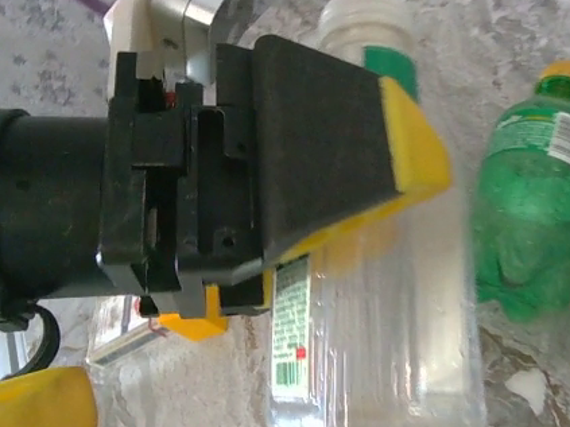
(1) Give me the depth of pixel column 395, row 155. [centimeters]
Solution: Pixel column 395, row 155 sits about 13.9 cm away.
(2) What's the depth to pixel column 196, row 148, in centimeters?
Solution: The depth is 13.4 cm.
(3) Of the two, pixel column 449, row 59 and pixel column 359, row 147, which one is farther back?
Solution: Looks like pixel column 449, row 59.
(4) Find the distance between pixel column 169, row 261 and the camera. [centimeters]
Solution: Its depth is about 14.4 cm.
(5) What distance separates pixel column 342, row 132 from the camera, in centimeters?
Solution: Maybe 13.8 cm.
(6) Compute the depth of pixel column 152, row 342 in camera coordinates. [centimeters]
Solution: Maybe 43.4 cm.
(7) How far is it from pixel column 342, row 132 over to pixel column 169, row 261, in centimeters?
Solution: 5.7 cm or so.
